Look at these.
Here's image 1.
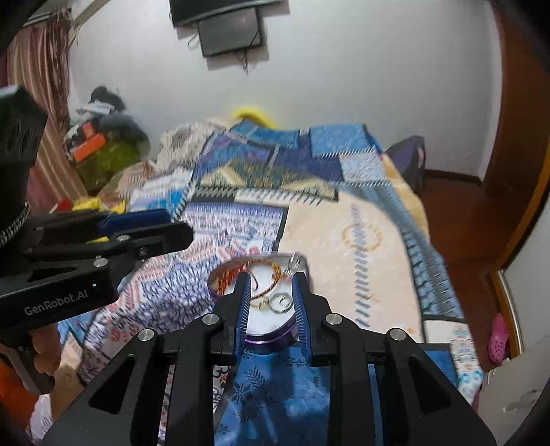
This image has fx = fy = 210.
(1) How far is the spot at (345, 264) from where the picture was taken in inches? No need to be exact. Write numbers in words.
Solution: nine inches
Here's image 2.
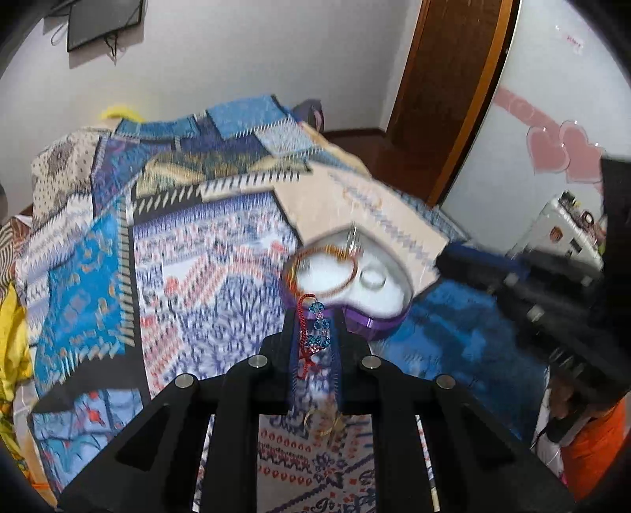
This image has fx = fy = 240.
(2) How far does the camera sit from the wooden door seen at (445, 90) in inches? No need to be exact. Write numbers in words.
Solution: fifty-two inches
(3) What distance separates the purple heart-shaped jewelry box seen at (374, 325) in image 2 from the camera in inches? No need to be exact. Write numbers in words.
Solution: six inches
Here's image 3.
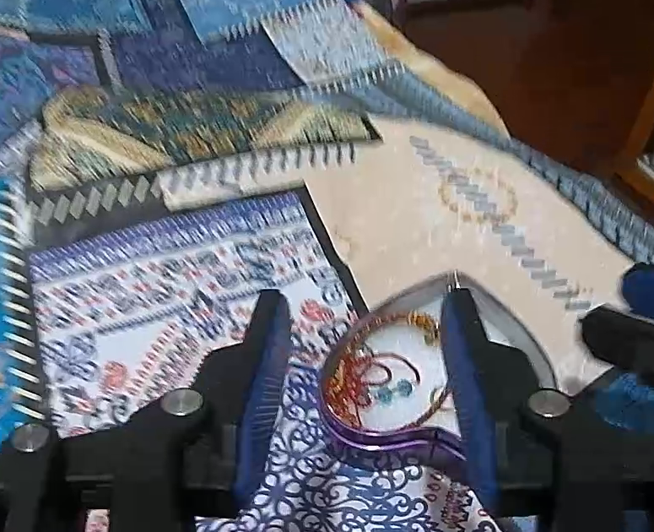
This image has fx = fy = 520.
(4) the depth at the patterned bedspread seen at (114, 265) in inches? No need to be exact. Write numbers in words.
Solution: eleven inches
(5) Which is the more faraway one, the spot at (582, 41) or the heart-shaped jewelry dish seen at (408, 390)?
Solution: the spot at (582, 41)
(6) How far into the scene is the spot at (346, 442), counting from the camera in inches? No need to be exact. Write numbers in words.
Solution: eight inches
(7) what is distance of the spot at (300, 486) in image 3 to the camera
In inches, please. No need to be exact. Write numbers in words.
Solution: eight inches
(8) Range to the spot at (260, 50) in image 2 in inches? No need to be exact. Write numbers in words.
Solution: thirty-nine inches
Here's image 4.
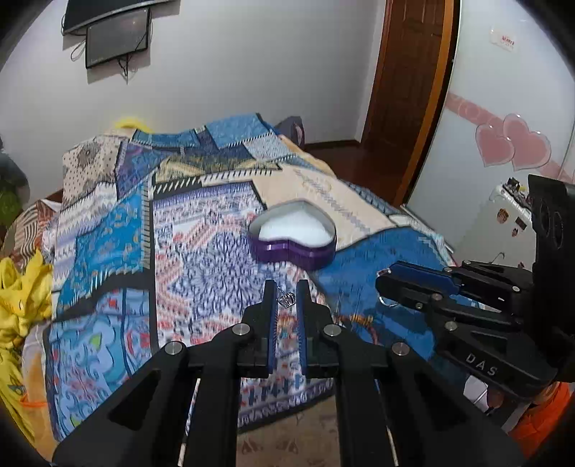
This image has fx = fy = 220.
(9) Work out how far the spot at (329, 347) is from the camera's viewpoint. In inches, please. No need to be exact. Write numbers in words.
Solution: three inches
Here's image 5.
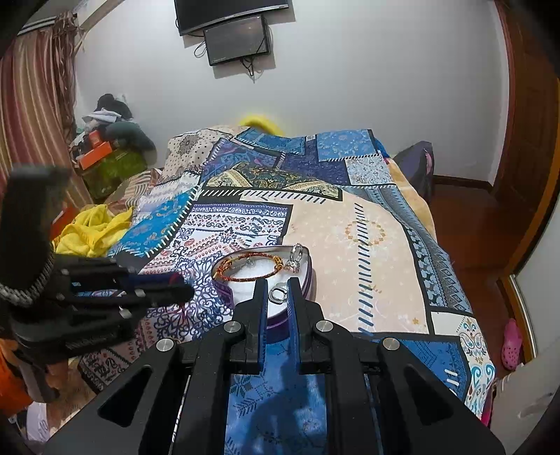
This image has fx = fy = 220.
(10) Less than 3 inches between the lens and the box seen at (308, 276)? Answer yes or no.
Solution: no
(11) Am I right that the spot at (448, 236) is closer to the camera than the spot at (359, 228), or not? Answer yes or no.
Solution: no
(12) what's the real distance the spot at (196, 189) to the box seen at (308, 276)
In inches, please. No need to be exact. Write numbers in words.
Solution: eleven inches
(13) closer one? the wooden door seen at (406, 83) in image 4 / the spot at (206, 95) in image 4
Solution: the spot at (206, 95) in image 4
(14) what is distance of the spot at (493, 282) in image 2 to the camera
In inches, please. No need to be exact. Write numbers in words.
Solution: four inches
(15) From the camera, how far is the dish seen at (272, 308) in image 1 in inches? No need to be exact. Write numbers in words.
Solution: seven inches
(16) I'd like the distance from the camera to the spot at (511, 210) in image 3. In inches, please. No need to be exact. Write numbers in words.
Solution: thirteen inches
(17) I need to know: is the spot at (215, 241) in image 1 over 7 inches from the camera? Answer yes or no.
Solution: yes
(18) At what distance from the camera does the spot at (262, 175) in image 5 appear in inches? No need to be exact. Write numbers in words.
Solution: fifteen inches
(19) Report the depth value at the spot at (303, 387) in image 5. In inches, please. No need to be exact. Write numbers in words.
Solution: five inches
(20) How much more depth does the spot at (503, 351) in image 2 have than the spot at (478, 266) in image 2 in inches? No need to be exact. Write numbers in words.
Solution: two inches
